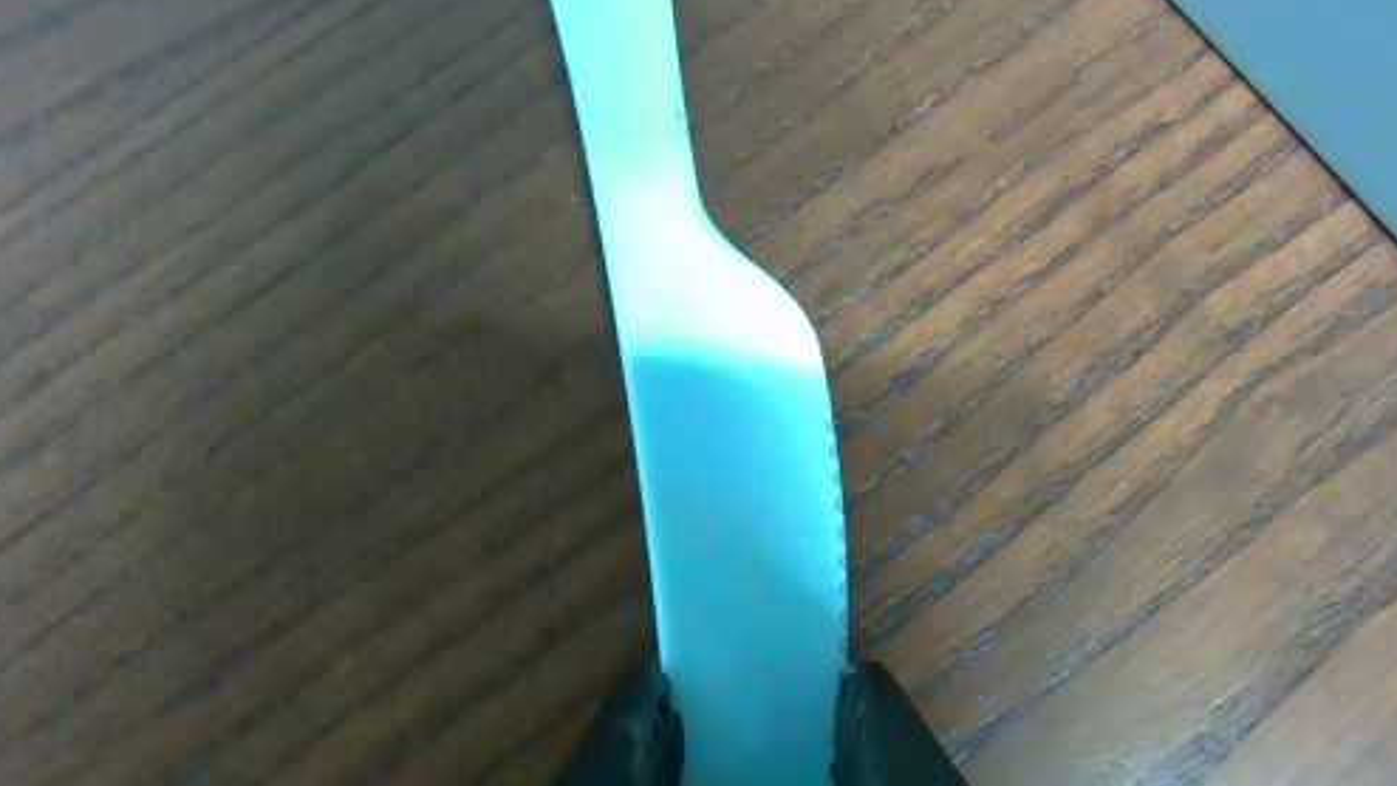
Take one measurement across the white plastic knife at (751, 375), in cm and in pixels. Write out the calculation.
Physical size ≈ 2.2 cm
Endpoints: (627, 396), (820, 364)
Apparent size = sqrt((820 - 627)^2 + (396 - 364)^2) = 196 px
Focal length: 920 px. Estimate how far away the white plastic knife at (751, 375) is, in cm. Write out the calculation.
Depth = focal length * physical size / apparent size = 920 * 2.2 / 196 = 10.3 cm
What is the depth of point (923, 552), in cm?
10.4
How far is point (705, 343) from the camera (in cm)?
10.4
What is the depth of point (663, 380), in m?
0.104
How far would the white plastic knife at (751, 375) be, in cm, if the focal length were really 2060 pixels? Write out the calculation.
Depth = focal length * physical size / apparent size = 2060 * 2.2 / 196 = 23.1 cm
